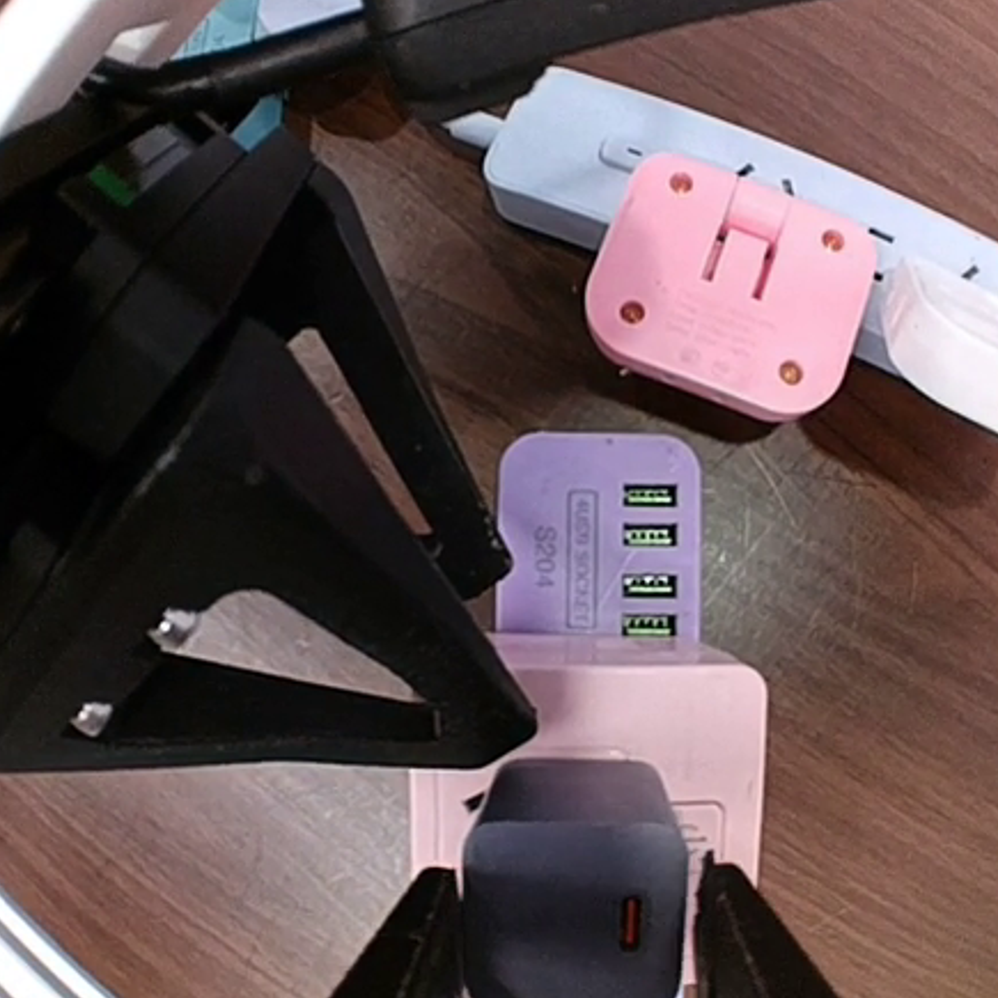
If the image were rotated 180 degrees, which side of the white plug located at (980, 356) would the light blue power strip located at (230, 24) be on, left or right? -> Right
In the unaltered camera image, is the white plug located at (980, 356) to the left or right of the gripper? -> Right
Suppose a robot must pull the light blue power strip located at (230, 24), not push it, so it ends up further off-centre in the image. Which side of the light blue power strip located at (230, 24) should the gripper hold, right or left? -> Left
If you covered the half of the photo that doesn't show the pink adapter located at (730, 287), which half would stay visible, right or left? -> Right
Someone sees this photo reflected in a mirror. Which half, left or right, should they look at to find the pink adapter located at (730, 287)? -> Left
